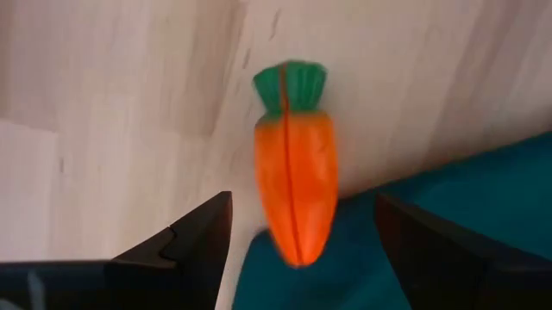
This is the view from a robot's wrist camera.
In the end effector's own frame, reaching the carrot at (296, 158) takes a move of 0.1 centimeters to the left, 1.5 centimeters up and 1.3 centimeters forward.
